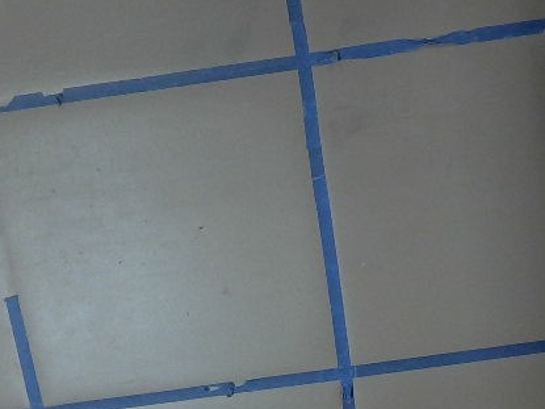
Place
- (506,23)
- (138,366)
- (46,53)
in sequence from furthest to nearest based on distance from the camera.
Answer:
1. (138,366)
2. (46,53)
3. (506,23)

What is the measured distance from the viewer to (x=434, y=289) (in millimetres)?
461

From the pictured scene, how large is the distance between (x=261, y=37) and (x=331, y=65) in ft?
0.175

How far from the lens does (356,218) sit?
458 mm

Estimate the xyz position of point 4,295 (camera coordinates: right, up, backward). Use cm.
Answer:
(-20.6, -7.1, -49.1)

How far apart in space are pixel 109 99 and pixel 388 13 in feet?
0.689

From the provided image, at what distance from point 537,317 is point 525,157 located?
126mm

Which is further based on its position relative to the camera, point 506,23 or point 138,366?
point 138,366

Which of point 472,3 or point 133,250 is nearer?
point 472,3

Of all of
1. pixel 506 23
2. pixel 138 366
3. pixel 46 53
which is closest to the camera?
pixel 506 23

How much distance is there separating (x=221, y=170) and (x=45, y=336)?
193 millimetres

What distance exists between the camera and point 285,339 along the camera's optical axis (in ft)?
1.567

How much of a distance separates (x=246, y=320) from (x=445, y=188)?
0.184 meters

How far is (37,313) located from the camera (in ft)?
1.612

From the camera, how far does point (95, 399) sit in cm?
49.9

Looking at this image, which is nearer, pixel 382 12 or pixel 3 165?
pixel 382 12

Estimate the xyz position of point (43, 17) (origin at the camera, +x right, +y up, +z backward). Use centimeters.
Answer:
(-16.1, 13.2, -45.5)

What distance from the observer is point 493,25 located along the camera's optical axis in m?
0.427

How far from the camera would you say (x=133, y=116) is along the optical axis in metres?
0.461

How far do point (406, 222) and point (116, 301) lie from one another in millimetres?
232

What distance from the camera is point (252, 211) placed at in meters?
0.464

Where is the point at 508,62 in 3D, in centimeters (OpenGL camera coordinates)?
(17.0, 10.2, -43.0)

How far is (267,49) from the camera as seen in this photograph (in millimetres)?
444
